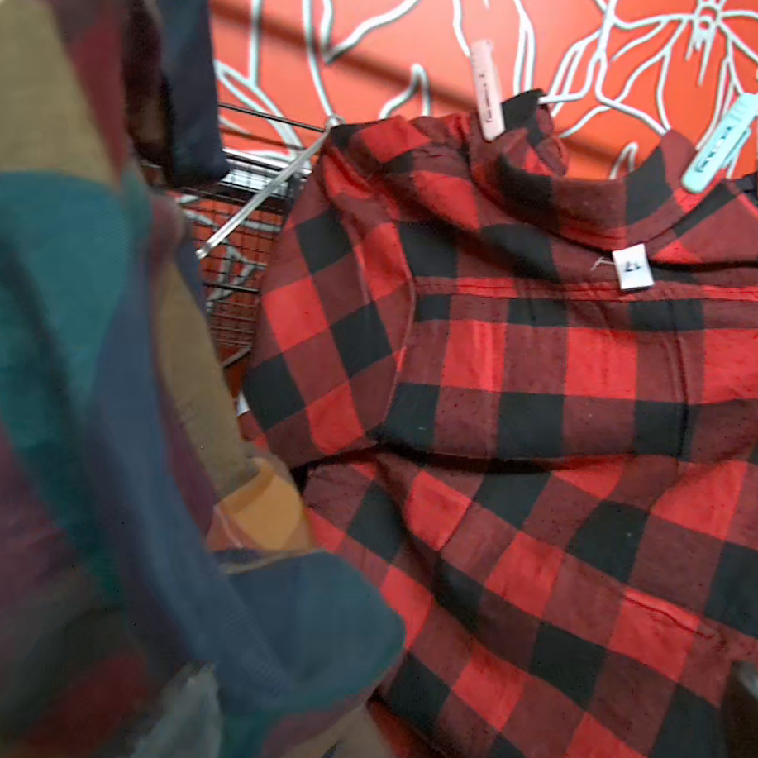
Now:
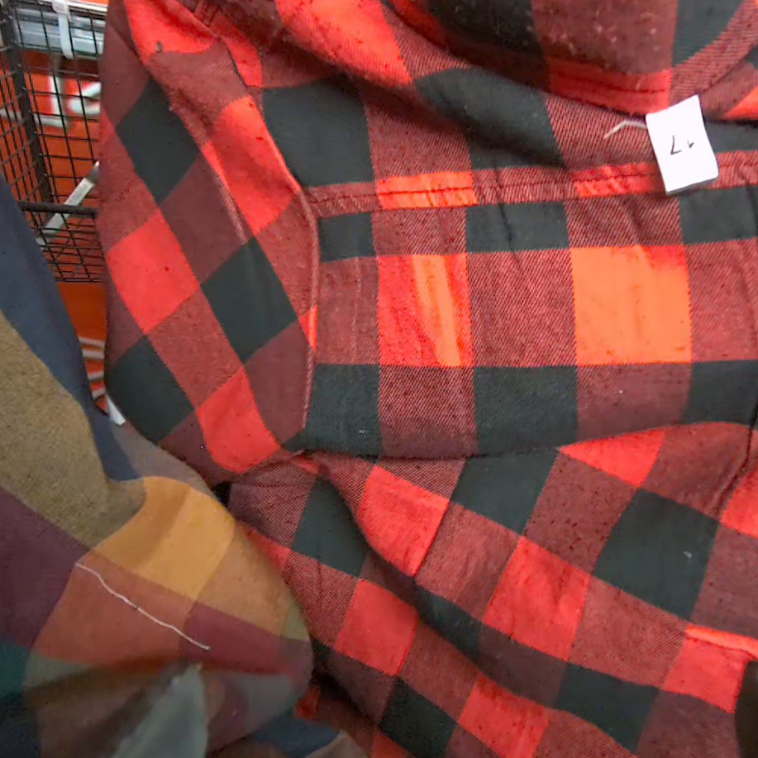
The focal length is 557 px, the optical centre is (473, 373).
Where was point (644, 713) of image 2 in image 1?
[595, 676]
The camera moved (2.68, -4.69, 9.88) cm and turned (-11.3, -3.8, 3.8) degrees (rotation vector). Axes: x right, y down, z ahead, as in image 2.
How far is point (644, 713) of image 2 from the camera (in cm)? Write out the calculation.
Match in image 1: (595, 676)
Lens distortion: small, but non-square pixels can throw off triangulation
Depth ≈ 23.6 cm
